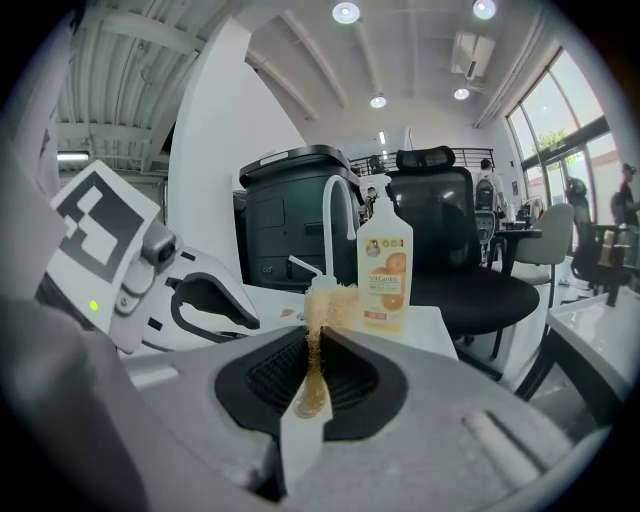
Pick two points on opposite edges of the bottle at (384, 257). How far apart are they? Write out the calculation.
True size ≈ 9.5 cm
Endpoints: (357, 257), (412, 257)
Size in pixels = 412 - 357 = 55 px
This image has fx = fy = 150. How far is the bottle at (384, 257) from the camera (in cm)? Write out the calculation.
Depth = focal length * true size / size in pixels = 150 * 9.5 / 55 = 25.9 cm
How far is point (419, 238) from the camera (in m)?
0.728
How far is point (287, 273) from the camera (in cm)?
64.7
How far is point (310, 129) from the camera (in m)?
5.084
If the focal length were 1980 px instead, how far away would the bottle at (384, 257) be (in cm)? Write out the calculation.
Depth = focal length * true size / size in pixels = 1980 * 9.5 / 55 = 342.0 cm
